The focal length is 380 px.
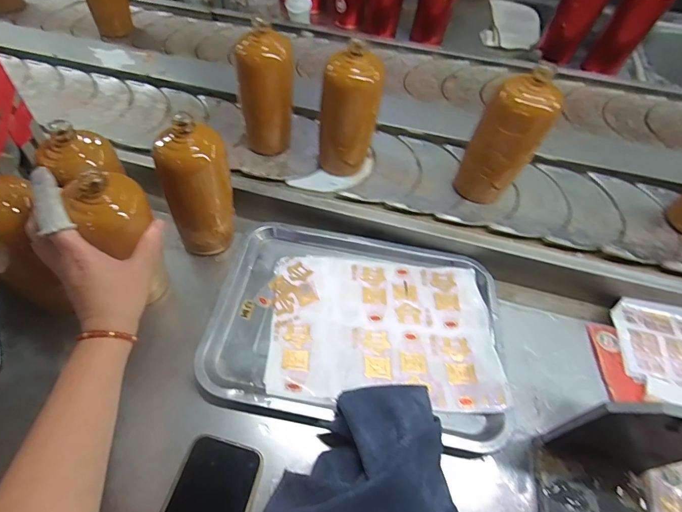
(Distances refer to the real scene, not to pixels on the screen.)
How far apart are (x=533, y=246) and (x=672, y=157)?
360mm

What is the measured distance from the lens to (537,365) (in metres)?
0.489

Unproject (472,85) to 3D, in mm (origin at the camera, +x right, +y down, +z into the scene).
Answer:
(260, -341, 809)

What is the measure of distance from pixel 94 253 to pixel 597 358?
594 millimetres

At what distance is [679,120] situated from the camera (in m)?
0.805

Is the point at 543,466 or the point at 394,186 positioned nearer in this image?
the point at 543,466

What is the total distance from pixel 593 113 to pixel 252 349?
0.785 meters

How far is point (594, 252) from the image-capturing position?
57.8cm

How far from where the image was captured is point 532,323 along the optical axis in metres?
0.521

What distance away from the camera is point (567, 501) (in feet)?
1.270

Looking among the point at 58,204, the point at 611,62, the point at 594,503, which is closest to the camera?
the point at 58,204

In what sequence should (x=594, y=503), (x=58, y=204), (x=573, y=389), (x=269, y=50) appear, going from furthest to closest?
(x=269, y=50)
(x=573, y=389)
(x=594, y=503)
(x=58, y=204)

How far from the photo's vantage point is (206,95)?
27.79 inches

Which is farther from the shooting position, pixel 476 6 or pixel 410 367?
pixel 476 6

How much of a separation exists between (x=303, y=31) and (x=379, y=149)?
412mm

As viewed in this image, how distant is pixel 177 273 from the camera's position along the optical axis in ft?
1.643

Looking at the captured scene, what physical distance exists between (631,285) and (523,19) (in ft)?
2.650

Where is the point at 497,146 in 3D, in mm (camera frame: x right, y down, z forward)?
(206, -145, 539)

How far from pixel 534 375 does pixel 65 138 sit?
1.961ft

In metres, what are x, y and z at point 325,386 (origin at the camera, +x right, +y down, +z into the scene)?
(-0.019, 0.148, 0.425)

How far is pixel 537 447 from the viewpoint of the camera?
419mm

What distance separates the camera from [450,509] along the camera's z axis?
13.84 inches

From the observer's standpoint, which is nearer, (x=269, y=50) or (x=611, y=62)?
(x=269, y=50)
